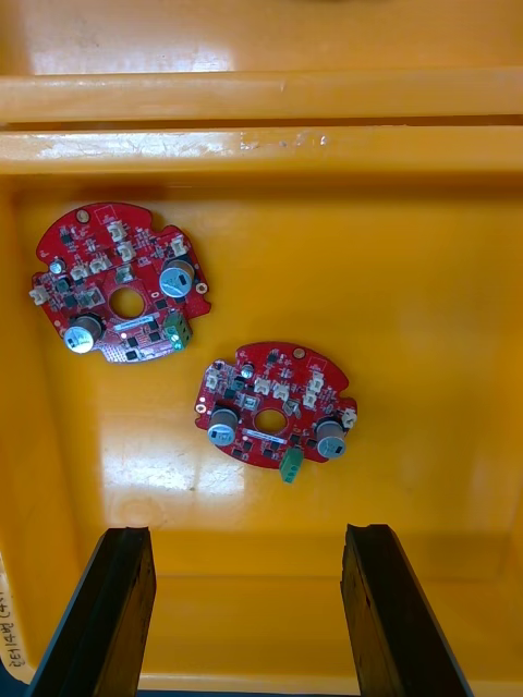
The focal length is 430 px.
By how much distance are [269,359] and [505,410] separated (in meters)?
0.150

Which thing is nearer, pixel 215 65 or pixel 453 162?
pixel 453 162

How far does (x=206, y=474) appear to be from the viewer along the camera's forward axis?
0.281 m

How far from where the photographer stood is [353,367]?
9.91 inches

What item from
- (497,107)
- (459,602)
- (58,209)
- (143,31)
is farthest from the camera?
(459,602)

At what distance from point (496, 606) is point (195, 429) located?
23.9 centimetres

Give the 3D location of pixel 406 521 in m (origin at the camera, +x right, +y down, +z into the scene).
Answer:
(0.106, 0.125, 0.289)

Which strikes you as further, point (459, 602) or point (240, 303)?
point (459, 602)

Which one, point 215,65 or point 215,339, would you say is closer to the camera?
point 215,65

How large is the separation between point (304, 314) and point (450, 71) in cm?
13.0

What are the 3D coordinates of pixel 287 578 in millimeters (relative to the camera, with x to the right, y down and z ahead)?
(26, 176, 310)

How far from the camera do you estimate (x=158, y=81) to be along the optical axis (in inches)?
5.90

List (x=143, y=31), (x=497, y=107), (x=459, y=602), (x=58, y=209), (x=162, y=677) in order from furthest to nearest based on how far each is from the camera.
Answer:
(x=459, y=602) > (x=162, y=677) > (x=58, y=209) > (x=143, y=31) > (x=497, y=107)

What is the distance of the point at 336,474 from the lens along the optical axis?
0.911 feet

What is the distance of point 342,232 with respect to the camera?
226 mm

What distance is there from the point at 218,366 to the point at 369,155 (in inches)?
5.34

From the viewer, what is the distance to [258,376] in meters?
0.241

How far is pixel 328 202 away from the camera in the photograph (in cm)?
22.1

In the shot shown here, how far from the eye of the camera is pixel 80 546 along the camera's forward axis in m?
0.302

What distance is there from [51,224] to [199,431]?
0.146 m

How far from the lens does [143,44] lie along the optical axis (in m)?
0.200

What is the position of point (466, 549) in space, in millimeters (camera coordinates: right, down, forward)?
(151, 148, 297)
